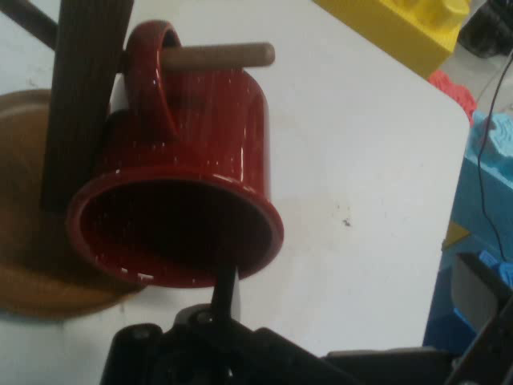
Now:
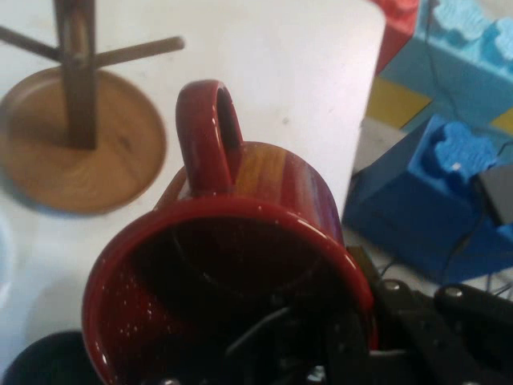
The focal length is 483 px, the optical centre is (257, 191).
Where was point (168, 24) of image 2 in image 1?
hidden
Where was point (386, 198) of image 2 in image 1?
hidden
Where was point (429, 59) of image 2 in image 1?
[476, 186]
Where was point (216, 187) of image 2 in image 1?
moved
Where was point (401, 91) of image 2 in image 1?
hidden
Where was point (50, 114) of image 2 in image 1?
[23, 151]
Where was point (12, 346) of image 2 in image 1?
out of view
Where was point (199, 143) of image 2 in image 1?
moved
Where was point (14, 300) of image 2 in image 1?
out of view
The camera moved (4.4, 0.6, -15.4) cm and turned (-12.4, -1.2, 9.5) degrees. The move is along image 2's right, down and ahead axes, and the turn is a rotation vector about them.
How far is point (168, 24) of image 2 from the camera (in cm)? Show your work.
Match in image 1: hidden, so can't triangulate
Depth by eye ≈ 53.3 cm
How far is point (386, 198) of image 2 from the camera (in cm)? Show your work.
Match in image 1: hidden, so can't triangulate
Depth by eye ≈ 96.2 cm
